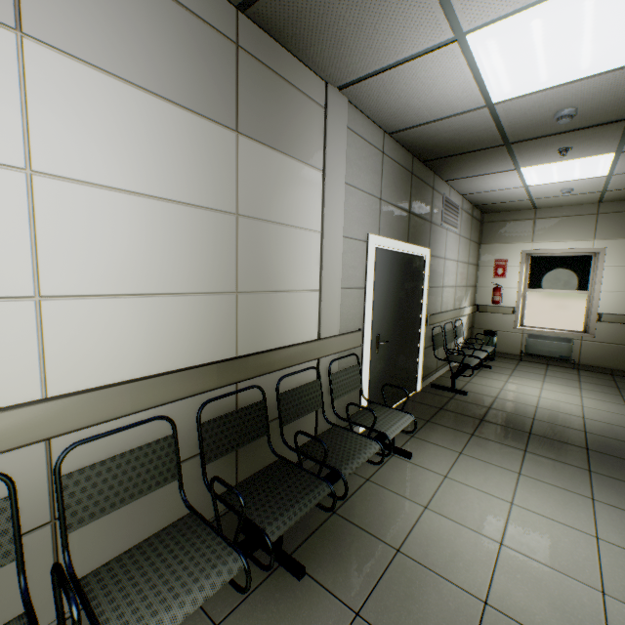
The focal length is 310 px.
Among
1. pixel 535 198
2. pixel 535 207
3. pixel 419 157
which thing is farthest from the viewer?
pixel 535 207

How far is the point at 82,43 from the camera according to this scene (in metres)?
1.33

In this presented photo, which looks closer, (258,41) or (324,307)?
(258,41)

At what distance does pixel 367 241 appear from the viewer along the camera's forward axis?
3.29 meters

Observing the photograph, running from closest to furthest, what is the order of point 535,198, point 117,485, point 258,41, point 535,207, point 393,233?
point 117,485 < point 258,41 < point 393,233 < point 535,198 < point 535,207

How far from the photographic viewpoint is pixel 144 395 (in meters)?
1.61

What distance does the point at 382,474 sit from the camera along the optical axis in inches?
109

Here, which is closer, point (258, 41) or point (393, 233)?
point (258, 41)

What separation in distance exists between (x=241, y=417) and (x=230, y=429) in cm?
10

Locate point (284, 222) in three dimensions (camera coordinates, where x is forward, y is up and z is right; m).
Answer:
(2.34, 0.68, -0.21)

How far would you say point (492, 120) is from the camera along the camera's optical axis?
3.05 m

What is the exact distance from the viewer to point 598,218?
6.05 metres

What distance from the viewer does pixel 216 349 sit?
198 cm

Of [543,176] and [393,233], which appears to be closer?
[393,233]

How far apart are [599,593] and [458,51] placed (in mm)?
3450

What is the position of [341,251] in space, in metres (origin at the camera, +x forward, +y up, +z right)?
(2.89, 0.56, 0.27)

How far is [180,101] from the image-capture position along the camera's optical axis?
1.66 m

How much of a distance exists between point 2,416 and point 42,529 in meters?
0.58

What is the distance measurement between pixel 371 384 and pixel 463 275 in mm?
4012

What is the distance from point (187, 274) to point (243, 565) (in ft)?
4.79

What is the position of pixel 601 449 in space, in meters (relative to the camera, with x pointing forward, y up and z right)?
(3.30, -1.45, 3.05)

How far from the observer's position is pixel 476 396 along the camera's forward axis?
471 cm

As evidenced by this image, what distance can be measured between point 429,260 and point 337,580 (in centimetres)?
408
